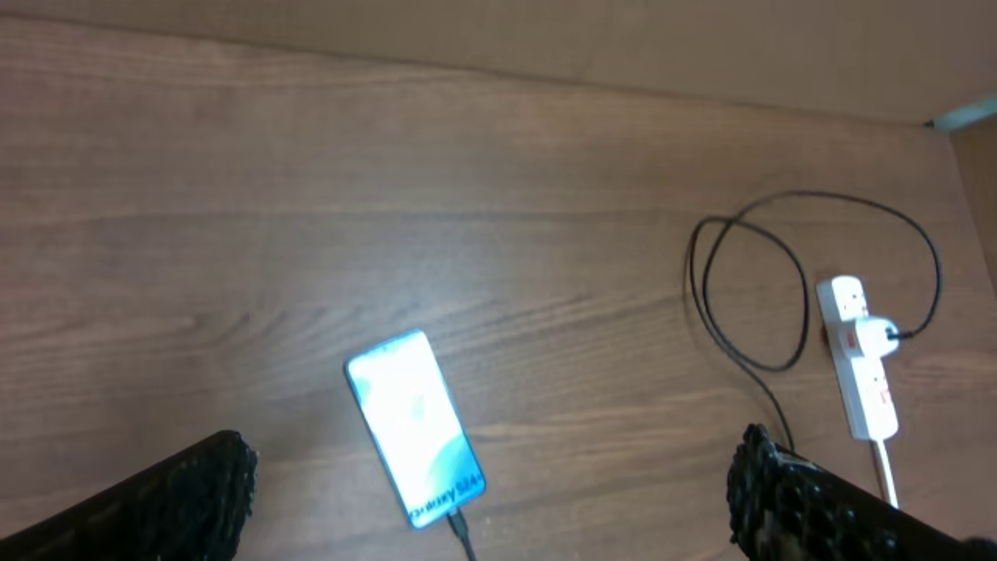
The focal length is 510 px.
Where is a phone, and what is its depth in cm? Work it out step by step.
Position in the image: (396, 376)
Endpoints: (381, 344), (450, 510)
Size in pixels = sqrt((450 - 381)^2 + (510 - 344)^2) = 180 px
Physical size ≈ 15.8 cm
Depth = focal length * physical size / size in pixels = 510 * 15.8 / 180 = 44.8 cm
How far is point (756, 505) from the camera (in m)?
0.09
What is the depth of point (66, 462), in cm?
36.5
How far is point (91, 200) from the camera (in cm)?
40.4
